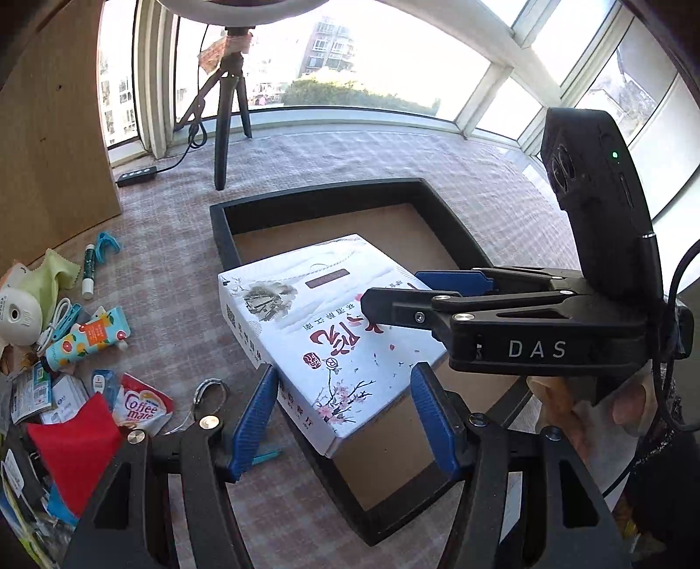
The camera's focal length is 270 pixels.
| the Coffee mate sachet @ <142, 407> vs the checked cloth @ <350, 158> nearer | Coffee mate sachet |
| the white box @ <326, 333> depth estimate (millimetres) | 125 |
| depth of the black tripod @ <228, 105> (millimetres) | 246 |
